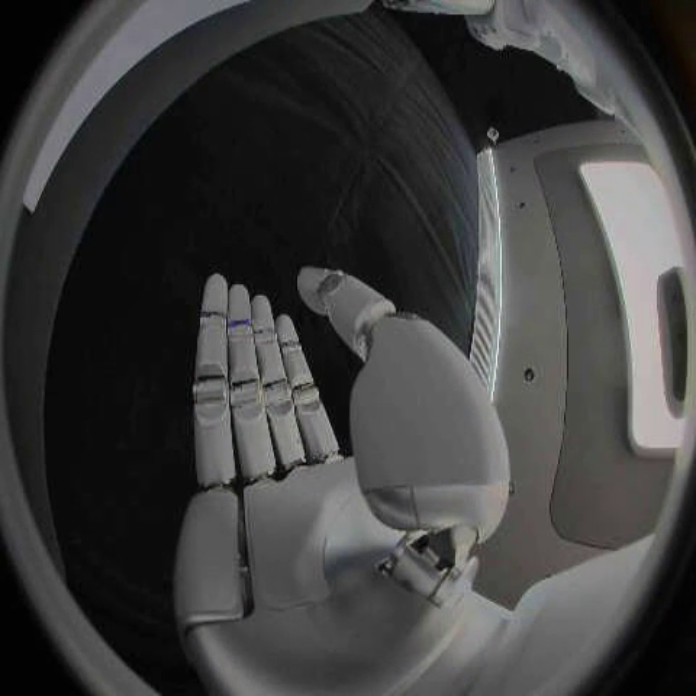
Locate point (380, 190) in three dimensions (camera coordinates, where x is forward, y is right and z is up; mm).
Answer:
(831, 189, 616)

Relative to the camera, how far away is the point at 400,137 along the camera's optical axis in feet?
2.993

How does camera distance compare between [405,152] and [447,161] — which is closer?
[405,152]

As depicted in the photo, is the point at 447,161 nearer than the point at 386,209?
No

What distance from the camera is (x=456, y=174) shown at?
138.7 cm

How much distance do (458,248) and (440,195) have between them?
387 millimetres

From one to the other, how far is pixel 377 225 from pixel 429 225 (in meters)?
0.508

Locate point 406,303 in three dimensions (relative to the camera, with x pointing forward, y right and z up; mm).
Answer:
(964, 333, 181)

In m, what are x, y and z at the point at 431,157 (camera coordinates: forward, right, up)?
(1.122, 0.677, 1.156)

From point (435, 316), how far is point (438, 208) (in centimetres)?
65.5

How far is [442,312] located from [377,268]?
62.5 centimetres

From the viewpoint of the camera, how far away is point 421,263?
103.5 cm

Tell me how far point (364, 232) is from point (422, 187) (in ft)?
2.157

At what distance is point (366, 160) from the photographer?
765mm

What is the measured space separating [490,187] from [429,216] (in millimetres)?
1657

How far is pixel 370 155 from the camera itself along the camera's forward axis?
77.9 centimetres

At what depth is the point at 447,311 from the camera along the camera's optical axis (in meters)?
1.227

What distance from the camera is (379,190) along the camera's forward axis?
826 millimetres

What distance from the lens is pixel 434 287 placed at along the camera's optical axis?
111.9 cm

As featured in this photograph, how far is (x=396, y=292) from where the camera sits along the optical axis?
918 mm

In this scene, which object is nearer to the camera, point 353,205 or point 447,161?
point 353,205
